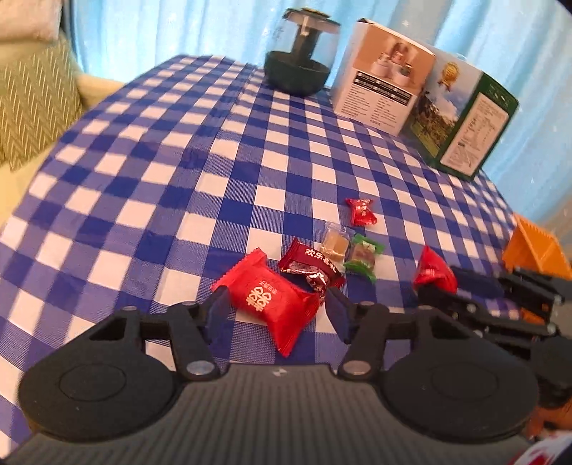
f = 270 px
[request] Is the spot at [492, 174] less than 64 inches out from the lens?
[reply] yes
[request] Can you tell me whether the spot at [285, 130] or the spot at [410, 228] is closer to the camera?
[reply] spot at [410, 228]
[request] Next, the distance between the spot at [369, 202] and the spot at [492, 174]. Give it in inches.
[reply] 30.1
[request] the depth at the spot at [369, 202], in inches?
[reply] 10.1
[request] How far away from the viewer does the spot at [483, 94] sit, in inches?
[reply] 11.4
